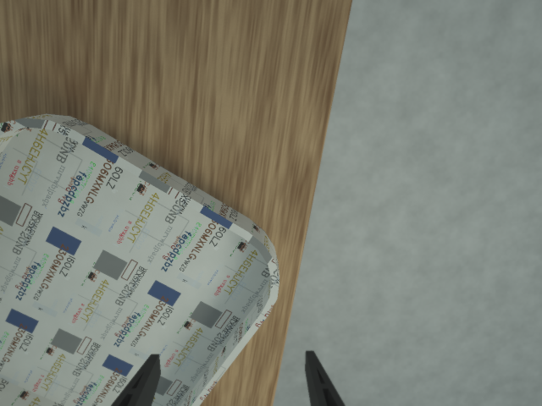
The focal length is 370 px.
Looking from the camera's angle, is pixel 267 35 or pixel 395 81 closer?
pixel 267 35

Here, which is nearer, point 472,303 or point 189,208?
point 189,208

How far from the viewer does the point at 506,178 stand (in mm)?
939

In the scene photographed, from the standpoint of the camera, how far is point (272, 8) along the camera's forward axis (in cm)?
23.5

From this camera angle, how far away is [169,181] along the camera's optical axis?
0.829 ft

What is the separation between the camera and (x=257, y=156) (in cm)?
26.6

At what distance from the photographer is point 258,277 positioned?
29.5cm

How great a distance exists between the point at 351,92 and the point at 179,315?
71.1 centimetres

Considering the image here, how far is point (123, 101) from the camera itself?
0.252m

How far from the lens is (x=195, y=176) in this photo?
0.270m

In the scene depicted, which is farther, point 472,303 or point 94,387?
point 472,303

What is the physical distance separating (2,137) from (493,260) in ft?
3.674

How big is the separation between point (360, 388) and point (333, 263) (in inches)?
17.83

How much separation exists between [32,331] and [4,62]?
0.211 metres

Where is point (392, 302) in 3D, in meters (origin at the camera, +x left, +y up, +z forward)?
(-0.346, -0.283, 1.054)

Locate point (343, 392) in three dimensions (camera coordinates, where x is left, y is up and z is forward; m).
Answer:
(-0.227, -0.595, 1.160)

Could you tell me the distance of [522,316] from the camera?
42.45 inches
